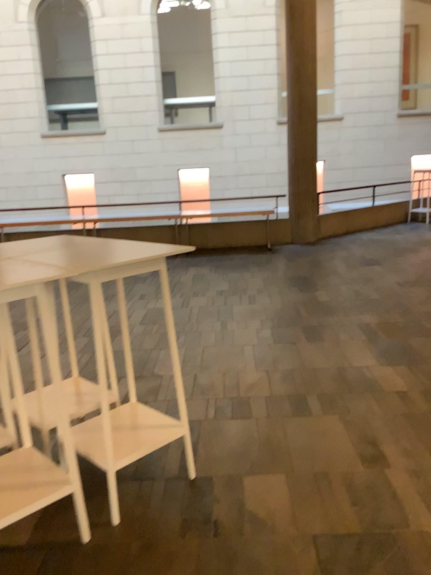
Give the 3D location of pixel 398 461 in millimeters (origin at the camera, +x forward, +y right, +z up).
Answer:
(2697, 949, -904)

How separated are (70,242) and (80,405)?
0.98 metres

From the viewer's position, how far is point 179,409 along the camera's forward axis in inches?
99.8

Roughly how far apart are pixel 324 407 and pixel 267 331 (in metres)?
1.63

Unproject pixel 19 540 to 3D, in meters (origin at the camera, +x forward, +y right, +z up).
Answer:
(2.28, -0.85, -1.10)

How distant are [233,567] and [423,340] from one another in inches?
118

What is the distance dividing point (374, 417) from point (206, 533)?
1.39 m

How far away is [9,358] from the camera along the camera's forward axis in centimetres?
253

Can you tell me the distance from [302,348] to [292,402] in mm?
1050

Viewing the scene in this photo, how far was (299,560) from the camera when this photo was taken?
2070mm

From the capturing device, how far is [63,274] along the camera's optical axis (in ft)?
7.15

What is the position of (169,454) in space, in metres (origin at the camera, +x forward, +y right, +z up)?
(2.84, -0.25, -0.90)

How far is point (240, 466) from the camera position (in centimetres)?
273

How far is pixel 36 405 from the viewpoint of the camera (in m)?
2.89

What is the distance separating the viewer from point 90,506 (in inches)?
97.7

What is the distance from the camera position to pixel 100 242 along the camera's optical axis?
2576 mm

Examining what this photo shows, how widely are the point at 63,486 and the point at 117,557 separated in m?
0.37

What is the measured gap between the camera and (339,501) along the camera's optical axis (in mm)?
2415
